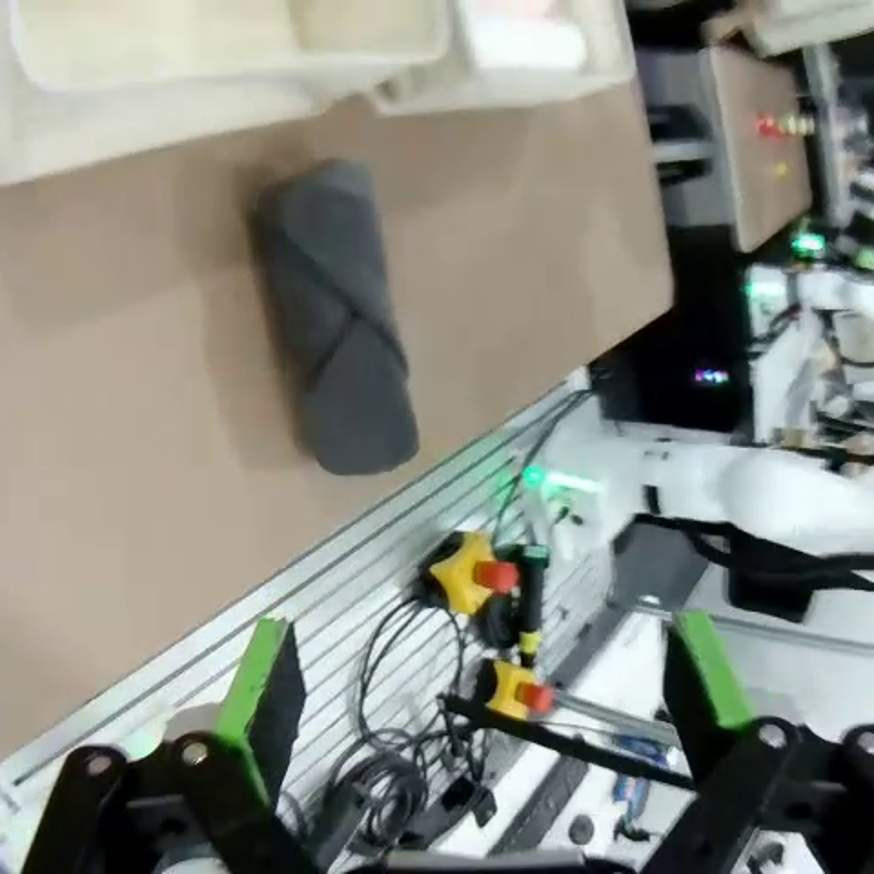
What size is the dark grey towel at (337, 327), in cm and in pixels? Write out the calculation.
Real size ≈ 20.2 cm
Endpoints: (306, 173), (368, 473)
Size in the image = sqrt((368 - 306)^2 + (473 - 173)^2) = 306 px
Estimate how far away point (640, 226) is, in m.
0.884
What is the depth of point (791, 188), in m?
2.071
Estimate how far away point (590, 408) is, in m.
1.054
